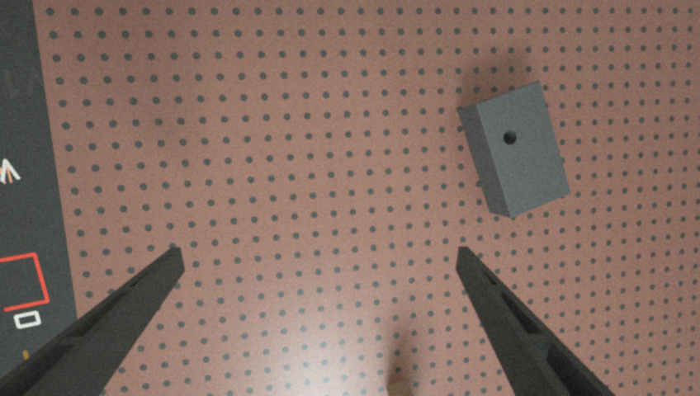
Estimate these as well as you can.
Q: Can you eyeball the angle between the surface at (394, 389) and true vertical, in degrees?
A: Approx. 0 degrees
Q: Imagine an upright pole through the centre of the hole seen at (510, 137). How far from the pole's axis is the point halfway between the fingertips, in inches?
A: Approx. 4 inches
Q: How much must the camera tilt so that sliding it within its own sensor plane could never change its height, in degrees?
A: Approx. 9 degrees
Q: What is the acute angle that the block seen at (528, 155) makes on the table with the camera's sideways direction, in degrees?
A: Approx. 70 degrees
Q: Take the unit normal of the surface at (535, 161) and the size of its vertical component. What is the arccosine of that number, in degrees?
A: Approx. 0 degrees
